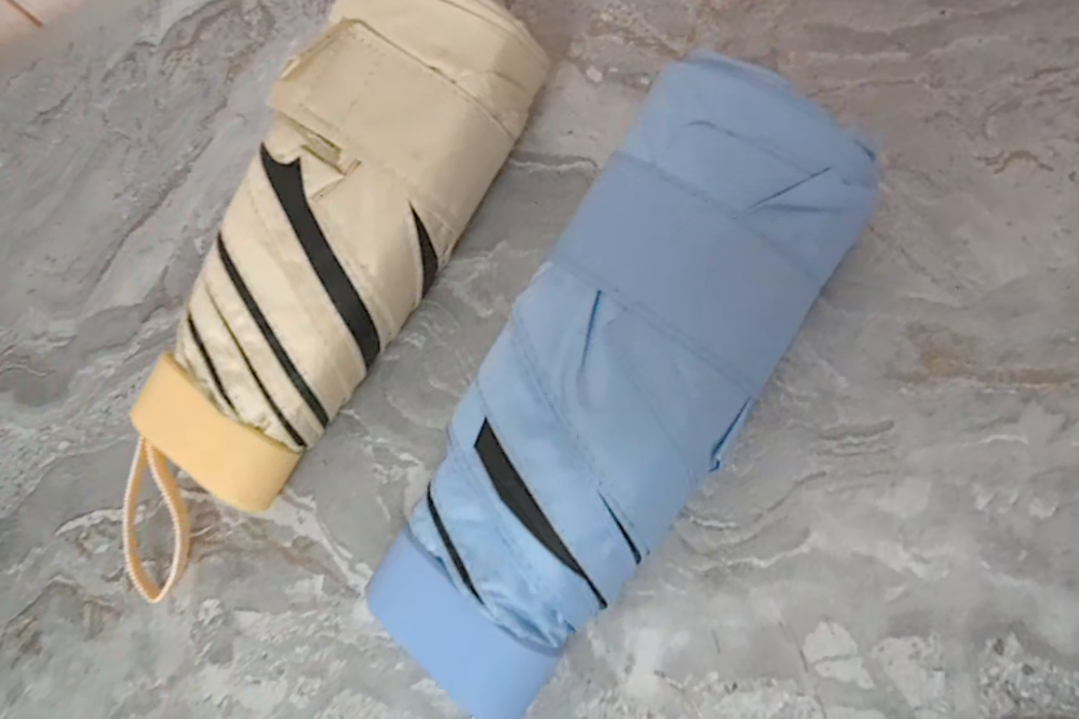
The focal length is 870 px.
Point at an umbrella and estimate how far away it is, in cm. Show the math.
Position in the image: (402, 105)
Edge pixels: (216, 235), (390, 337)
Size in the image = sqrt((390 - 216)^2 + (337 - 235)^2) = 202 px
Real size: about 5.7 cm
Distance = focal length * real size / size in the image = 870 * 5.7 / 202 = 24.5 cm
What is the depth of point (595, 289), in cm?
20.3
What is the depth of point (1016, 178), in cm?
21.1
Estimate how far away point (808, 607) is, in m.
0.212
